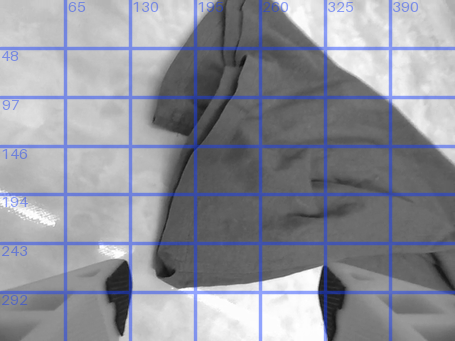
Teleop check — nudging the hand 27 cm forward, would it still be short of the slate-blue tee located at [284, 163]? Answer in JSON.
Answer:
{"answer": false}
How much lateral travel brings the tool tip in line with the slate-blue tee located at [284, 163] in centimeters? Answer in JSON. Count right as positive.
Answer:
{"right_cm": 4.6}
